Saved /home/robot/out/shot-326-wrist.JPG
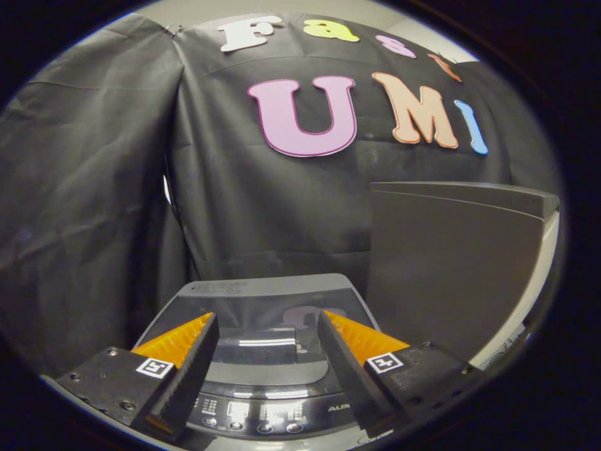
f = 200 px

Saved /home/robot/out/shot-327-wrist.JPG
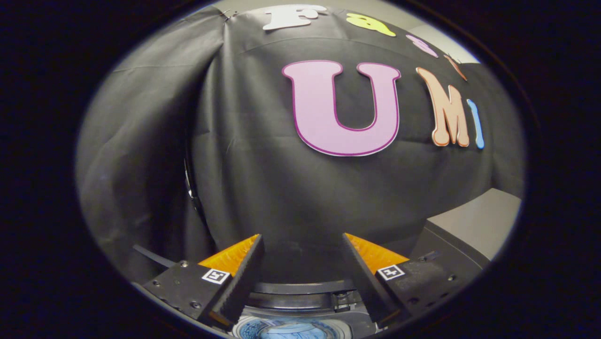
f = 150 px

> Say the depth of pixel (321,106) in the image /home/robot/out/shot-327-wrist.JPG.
~290 millimetres
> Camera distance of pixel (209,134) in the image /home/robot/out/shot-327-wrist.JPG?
~291 millimetres
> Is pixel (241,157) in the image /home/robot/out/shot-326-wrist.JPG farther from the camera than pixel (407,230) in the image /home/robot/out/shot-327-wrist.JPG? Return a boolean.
true
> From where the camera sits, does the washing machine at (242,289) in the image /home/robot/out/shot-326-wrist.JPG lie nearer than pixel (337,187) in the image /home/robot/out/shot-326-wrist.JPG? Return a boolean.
true
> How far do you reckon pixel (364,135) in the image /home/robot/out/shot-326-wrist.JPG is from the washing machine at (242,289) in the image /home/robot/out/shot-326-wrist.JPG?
~518 millimetres
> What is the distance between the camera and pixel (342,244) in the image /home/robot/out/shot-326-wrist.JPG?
~559 millimetres
